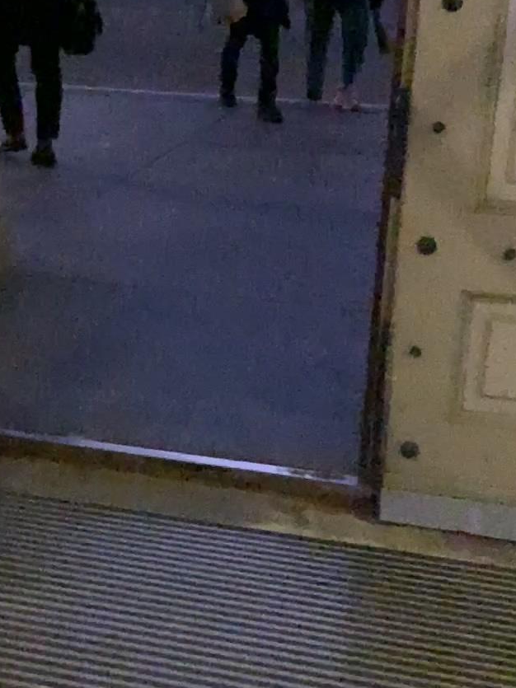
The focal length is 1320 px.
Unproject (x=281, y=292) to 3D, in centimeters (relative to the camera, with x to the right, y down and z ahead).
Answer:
(8, -18, 480)

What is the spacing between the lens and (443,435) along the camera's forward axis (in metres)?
3.20

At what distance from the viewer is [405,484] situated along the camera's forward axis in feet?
10.7

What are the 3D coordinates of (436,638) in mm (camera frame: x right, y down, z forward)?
(370, 615, 2756)

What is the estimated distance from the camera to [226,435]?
3.58 metres

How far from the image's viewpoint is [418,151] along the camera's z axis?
9.78 ft

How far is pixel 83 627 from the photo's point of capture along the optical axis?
2723 millimetres

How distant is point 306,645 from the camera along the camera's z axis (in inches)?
106

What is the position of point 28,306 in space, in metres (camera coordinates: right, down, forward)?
(-0.80, -0.13, 4.55)

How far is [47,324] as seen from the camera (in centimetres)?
439

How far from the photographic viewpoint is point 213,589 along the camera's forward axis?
2.89m

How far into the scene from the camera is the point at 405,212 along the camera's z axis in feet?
9.99
